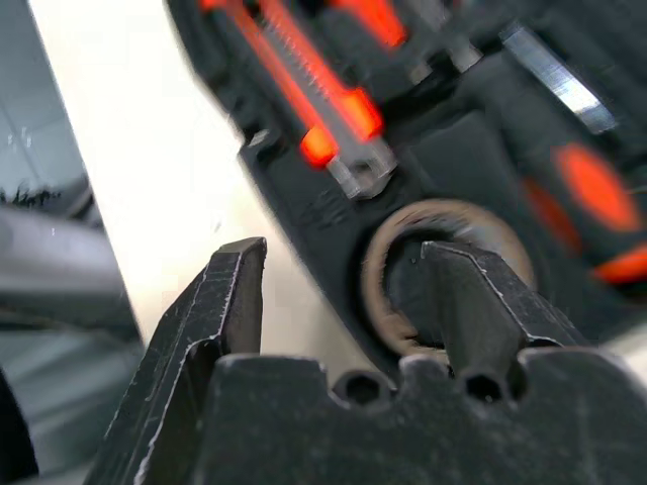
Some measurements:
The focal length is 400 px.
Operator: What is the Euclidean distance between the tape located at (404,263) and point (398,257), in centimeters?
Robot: 0.3 cm
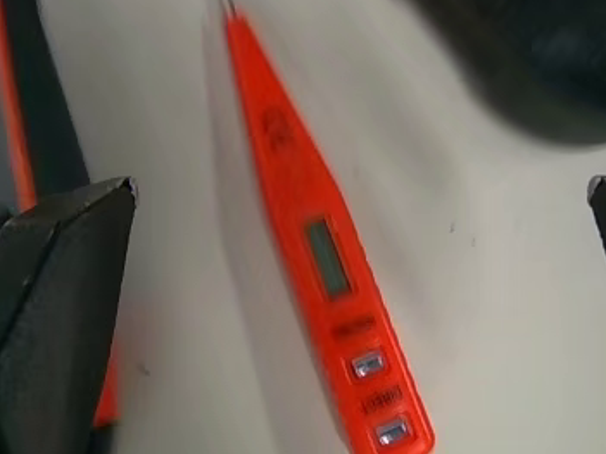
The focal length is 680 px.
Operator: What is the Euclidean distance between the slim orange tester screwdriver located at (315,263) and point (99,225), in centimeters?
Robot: 6.3 cm
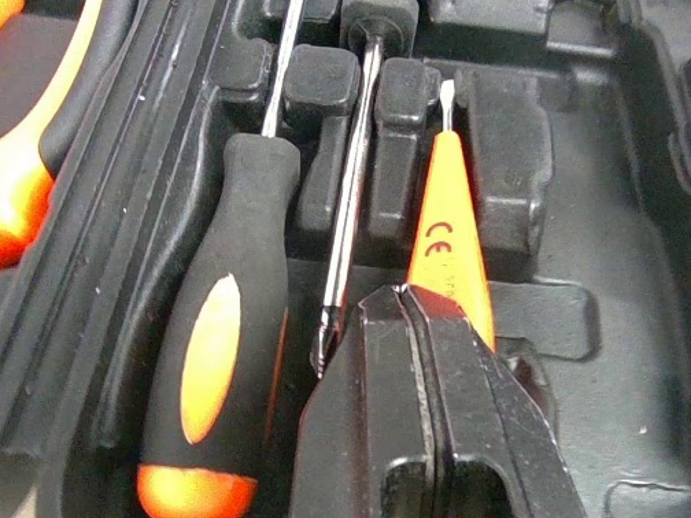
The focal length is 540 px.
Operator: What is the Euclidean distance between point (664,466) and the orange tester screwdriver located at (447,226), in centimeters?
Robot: 6.7 cm
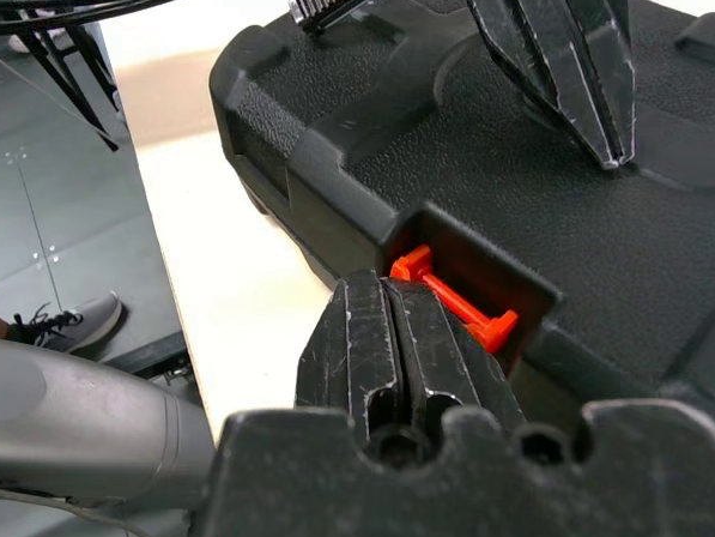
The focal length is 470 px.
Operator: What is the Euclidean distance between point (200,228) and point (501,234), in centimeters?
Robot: 13.4 cm
